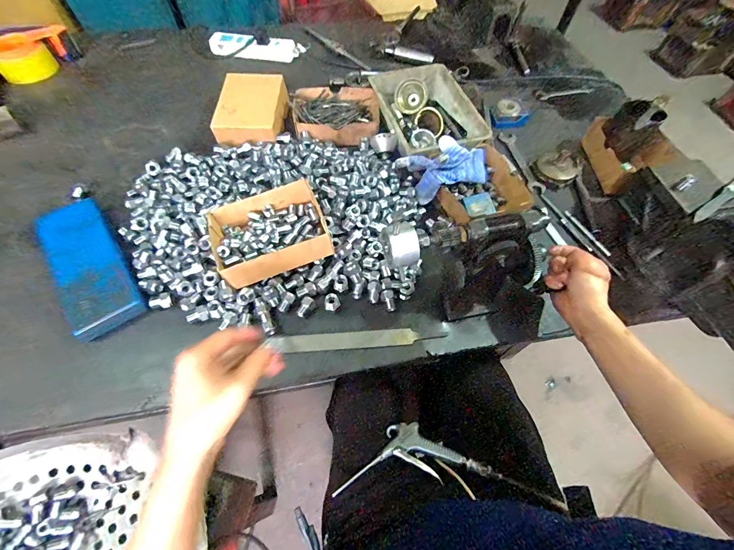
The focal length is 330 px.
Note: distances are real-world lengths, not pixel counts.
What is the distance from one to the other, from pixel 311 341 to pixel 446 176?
14.23 inches

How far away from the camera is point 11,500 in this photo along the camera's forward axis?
40.7 centimetres

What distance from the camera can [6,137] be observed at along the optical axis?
26.61 inches

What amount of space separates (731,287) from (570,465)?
80.6 centimetres

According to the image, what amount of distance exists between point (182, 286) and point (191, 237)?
8.8 cm

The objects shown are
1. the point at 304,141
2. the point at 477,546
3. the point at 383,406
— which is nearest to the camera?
the point at 477,546

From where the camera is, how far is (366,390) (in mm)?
594

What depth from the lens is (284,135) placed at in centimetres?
64.9

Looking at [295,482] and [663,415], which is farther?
[295,482]

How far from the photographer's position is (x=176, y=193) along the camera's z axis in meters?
0.589

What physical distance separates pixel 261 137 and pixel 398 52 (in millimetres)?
466

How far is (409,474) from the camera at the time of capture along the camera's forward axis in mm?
511

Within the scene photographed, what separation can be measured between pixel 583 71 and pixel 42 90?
51.60 inches

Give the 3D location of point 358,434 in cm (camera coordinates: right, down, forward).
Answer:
(-1.4, 26.8, 56.0)

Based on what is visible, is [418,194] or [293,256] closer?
[293,256]

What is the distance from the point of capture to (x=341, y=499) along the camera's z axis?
0.491 meters

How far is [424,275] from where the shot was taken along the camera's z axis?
52.1cm

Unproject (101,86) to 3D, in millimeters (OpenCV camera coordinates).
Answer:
(-660, -469, 829)

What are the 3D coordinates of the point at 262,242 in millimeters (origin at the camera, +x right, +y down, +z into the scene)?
(-148, -47, 472)

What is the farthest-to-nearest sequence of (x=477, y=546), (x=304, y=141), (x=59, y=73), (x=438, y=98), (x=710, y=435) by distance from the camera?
(x=59, y=73)
(x=438, y=98)
(x=304, y=141)
(x=477, y=546)
(x=710, y=435)

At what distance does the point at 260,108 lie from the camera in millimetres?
665

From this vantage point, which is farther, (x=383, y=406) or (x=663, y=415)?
(x=383, y=406)

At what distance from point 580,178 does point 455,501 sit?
618mm
